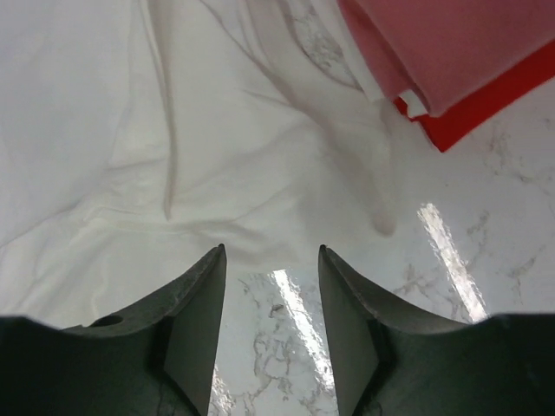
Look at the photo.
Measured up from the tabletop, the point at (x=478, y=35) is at 3.2in.
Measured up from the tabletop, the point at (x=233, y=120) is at 0.0in.
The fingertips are 3.2in off the tabletop.
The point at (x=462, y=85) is 3.0in above the tabletop.
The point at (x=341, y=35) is 1.3in above the tabletop.
